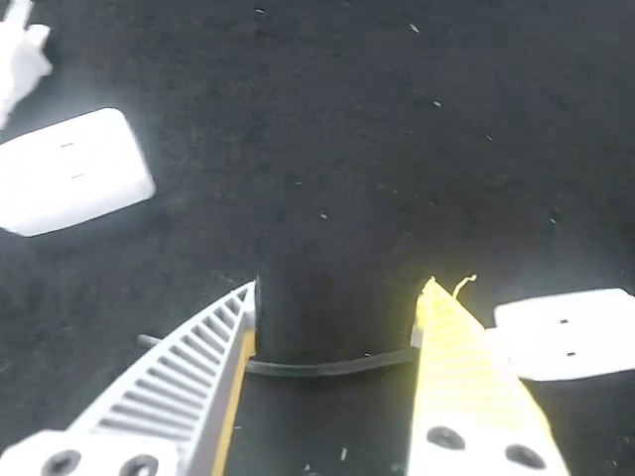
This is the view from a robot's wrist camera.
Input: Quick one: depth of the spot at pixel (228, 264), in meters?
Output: about 0.174 m
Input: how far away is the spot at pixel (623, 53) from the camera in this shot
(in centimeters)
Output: about 24.7 cm
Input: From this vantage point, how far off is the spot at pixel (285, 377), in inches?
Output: about 6.5 in
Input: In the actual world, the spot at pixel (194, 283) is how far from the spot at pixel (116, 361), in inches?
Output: about 1.5 in
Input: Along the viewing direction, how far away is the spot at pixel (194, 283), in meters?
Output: about 0.169 m
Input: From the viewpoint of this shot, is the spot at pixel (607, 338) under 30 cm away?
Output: yes
